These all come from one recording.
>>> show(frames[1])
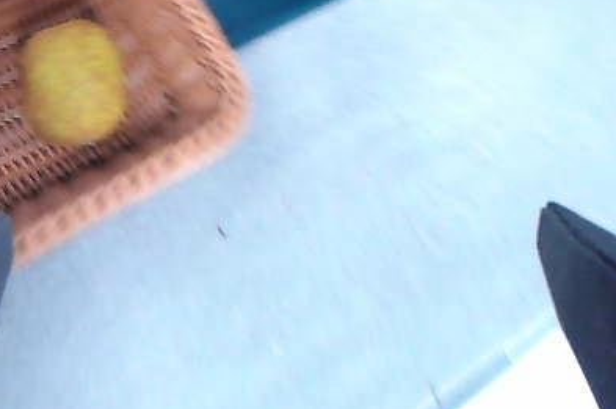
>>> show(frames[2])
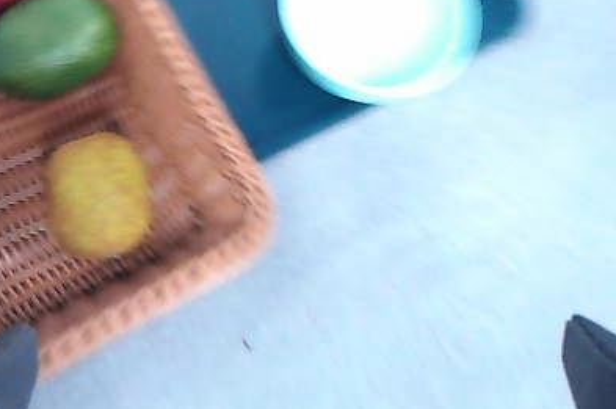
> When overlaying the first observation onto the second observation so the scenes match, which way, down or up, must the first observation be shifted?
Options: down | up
down
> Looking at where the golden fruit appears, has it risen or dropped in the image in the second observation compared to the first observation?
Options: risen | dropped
dropped
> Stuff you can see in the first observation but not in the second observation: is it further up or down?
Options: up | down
down
